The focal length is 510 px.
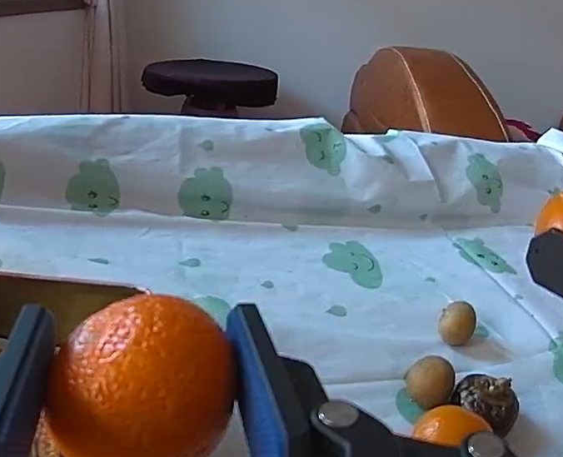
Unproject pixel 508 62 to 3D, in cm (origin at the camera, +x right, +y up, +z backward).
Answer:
(124.7, 81.3, -240.8)

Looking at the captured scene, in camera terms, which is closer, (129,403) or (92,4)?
(129,403)

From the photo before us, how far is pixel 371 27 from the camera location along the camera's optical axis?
2.386 m

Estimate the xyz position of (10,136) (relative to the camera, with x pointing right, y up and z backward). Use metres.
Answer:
(-0.228, 0.078, -0.382)

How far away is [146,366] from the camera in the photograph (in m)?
0.093

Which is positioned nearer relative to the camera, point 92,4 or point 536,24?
point 92,4

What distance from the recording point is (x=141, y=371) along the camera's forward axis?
3.65 inches

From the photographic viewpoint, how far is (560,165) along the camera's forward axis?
541 millimetres

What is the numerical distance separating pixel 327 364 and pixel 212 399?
0.182 meters

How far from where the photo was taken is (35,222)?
0.345 metres

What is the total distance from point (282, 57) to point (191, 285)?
2.314m

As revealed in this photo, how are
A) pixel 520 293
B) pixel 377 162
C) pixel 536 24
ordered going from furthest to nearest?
pixel 536 24 > pixel 377 162 > pixel 520 293

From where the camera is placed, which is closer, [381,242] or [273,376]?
[273,376]

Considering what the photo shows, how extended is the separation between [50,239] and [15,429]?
28.2 centimetres

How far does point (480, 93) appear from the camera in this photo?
1383 millimetres

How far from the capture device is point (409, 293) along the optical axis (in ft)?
1.151

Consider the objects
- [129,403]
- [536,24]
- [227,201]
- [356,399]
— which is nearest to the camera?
[129,403]

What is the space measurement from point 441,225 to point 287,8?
2.180 m

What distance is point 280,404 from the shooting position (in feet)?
0.281

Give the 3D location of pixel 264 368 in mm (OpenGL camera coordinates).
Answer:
(-2, -27, -96)

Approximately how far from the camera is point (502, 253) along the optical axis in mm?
431

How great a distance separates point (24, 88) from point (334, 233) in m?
1.747

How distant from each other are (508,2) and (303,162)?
244.1cm
